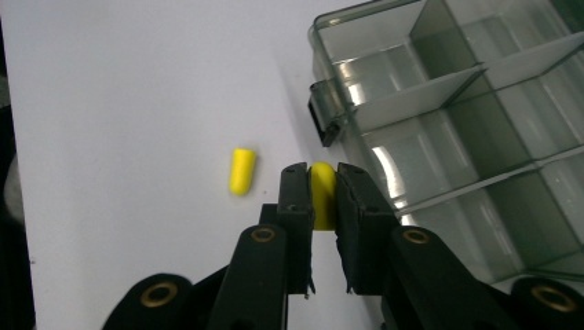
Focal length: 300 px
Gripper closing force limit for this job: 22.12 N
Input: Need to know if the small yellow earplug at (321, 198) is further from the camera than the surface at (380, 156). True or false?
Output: False
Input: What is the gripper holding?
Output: A small yellow foam-like piece
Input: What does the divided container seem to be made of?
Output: It seems to be made of clear, grey-tinted plastic.
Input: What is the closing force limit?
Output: The closing force limit is 22.12 N.
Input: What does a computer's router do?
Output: Passes data between networks
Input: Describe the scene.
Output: A black gripper reaches over a white surface with a small yellow piece between its fingers. Another similar yellow piece lies on the surface to the left. A clear grey container divided into compartments sits at the upper right.
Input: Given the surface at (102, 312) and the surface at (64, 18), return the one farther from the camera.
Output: The surface at (64, 18)
